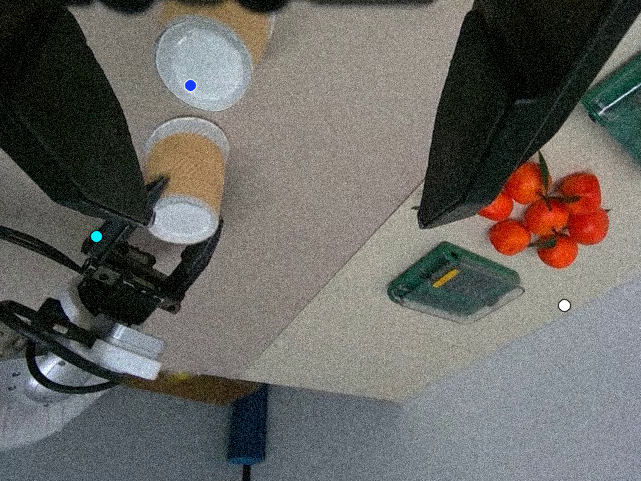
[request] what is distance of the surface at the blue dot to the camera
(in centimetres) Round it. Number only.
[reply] 21
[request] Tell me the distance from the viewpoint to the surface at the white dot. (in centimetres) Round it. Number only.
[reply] 61
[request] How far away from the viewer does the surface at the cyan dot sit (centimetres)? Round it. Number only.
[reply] 28
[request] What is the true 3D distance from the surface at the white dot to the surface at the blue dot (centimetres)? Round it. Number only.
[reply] 63
